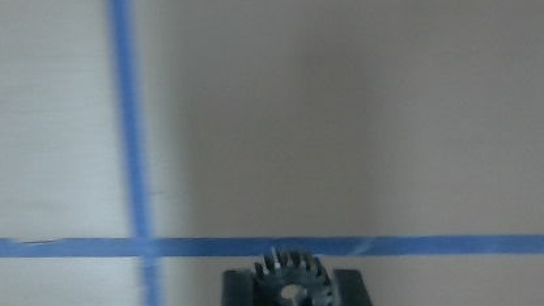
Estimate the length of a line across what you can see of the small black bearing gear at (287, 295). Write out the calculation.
Actual span ≈ 1.9 cm
Edge pixels: (255, 295), (332, 295)
Span in pixels = 332 - 255 = 77 px
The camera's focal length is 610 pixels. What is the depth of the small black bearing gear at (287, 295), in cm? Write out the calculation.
Distance from the camera = focal length * actual span / span in pixels = 610 * 1.9 / 77 = 15.1 cm
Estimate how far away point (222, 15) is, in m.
0.272
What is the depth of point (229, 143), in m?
0.283
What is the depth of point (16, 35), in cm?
27.7
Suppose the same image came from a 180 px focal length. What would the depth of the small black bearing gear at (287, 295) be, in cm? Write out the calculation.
Distance from the camera = focal length * actual span / span in pixels = 180 * 1.9 / 77 = 4.4 cm
